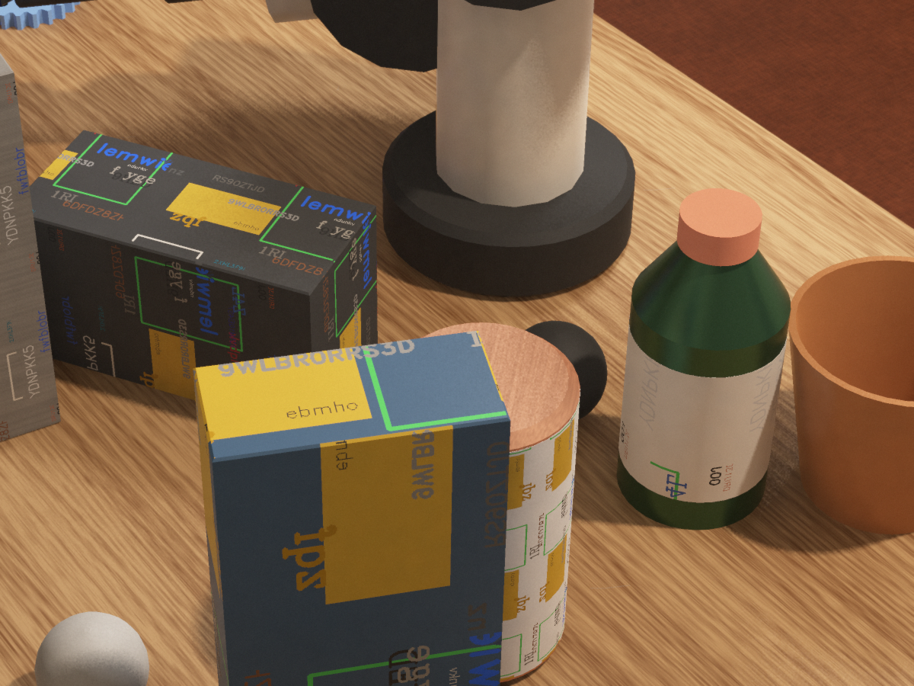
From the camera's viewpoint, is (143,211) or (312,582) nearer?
(312,582)

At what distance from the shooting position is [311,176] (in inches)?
41.11

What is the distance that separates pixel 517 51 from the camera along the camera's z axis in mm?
918

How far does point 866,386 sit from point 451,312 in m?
0.184

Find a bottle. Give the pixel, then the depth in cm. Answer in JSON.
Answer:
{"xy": [703, 369], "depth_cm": 81.4}

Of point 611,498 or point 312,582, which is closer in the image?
point 312,582

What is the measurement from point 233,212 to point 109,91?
22.7cm

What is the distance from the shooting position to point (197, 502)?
87.5cm

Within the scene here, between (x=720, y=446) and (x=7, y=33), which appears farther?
(x=7, y=33)

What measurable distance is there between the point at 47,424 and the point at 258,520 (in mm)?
269

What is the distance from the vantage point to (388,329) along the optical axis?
958 mm

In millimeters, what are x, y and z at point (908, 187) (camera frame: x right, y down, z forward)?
(496, -171, 2439)

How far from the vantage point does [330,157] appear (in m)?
1.056

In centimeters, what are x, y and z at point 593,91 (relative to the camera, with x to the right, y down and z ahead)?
(6.8, -12.5, 110.3)

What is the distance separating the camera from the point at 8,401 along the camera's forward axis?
2.916ft

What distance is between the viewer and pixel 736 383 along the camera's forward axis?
0.820 m

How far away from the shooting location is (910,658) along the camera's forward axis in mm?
817

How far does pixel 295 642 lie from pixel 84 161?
0.299 m
